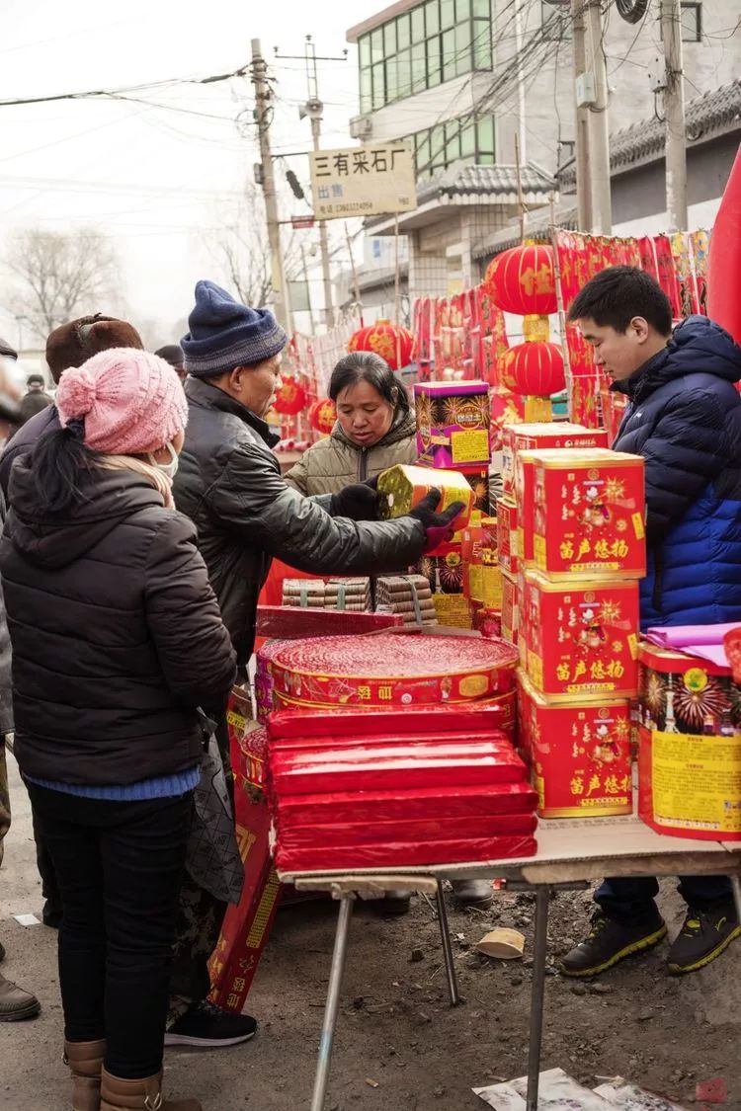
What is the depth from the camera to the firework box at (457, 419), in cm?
396.1
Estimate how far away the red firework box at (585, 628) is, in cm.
235.5
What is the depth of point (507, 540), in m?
2.861
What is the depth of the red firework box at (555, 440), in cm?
292.8
